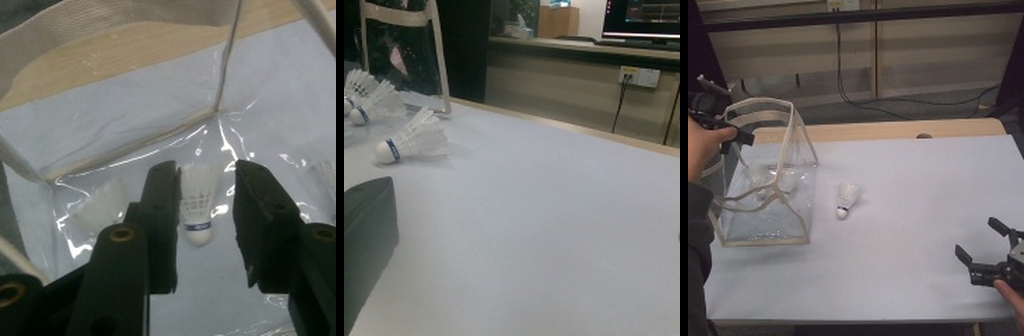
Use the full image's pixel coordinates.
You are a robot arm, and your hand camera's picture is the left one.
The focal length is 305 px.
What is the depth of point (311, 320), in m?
0.066
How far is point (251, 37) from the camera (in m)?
0.393
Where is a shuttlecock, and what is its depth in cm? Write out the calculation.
Pixel: (197, 203)
Edge pixels: (198, 245), (202, 163)
Size in the image = sqrt((202 - 198)**2 + (245 - 163)**2) = 82 px
Actual size ~ 7.9 cm
Distance from the camera = focal length * actual size / size in the image = 305 * 7.9 / 82 = 29.4 cm
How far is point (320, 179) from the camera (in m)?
0.338
